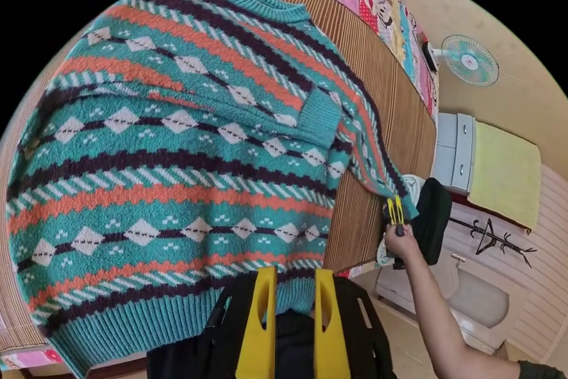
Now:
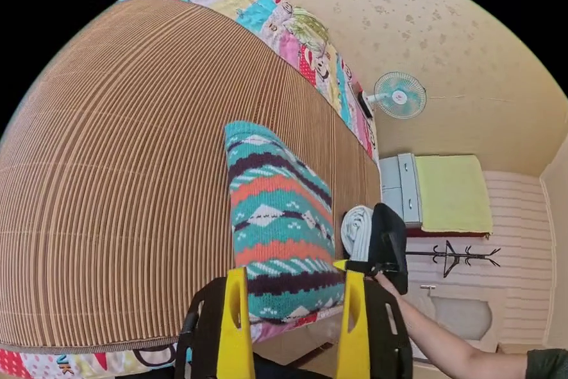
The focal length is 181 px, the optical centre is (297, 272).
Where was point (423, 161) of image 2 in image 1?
[484, 129]
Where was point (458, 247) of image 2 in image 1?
[497, 229]
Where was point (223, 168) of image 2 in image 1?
moved
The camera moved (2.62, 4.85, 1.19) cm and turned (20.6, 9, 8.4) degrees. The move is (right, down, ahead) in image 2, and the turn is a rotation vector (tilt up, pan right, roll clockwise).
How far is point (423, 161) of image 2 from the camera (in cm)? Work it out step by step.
Match in image 1: (484, 129)
Lens distortion: too large to triangulate
Depth ≈ 163.6 cm
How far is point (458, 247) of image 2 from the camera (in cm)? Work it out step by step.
Match in image 1: (497, 229)
Lens distortion: too large to triangulate
Depth ≈ 175.6 cm
